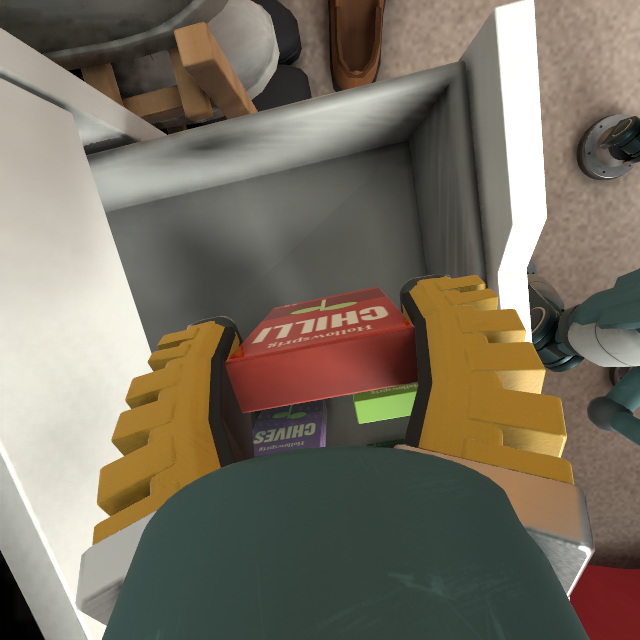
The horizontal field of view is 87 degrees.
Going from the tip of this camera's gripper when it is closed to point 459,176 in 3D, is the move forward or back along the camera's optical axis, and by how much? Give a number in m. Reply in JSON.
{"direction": "forward", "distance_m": 0.065}

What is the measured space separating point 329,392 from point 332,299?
0.074 meters

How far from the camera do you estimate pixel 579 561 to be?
4.5cm

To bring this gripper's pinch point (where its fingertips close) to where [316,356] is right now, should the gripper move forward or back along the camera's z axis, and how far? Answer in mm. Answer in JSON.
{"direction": "back", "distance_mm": 18}

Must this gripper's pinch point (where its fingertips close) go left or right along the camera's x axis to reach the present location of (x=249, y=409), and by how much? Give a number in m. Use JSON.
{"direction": "left", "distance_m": 0.023}

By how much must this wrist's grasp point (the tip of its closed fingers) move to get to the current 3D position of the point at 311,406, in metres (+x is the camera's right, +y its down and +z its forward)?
(-0.009, 0.068, 0.184)

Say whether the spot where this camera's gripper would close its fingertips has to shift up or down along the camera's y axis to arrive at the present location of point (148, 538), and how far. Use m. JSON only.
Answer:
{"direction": "down", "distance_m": 0.021}

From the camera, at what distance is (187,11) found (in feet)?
0.824

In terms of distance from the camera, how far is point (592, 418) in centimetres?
33.2

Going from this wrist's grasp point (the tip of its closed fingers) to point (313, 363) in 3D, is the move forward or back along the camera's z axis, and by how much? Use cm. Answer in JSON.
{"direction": "back", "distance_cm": 1.7}

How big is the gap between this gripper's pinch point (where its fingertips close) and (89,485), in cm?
9.7

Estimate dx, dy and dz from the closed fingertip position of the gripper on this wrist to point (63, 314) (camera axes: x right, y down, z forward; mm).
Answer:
(-96, -12, 5)

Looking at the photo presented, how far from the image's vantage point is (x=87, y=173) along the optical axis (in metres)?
0.150

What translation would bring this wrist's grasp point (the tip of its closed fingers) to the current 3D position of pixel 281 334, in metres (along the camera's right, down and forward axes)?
(-0.015, -0.005, 0.002)

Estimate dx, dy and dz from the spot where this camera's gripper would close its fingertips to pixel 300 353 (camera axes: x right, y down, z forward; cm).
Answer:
(-0.7, 0.0, -1.8)

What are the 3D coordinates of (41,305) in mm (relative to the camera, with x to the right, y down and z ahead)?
(-96, -5, 115)

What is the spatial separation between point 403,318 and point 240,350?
5.4 centimetres

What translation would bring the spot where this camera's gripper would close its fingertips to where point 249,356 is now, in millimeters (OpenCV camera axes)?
(-23, 1, -16)

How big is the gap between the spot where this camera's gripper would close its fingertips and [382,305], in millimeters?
31

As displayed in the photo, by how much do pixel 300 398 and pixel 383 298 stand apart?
0.204 feet
